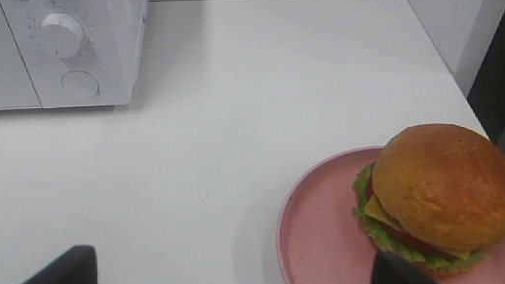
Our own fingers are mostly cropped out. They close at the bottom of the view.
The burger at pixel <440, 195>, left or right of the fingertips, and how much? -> right 14.3 cm
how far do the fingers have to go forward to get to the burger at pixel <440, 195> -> approximately 20.0 cm
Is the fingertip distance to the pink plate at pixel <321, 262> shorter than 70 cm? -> yes
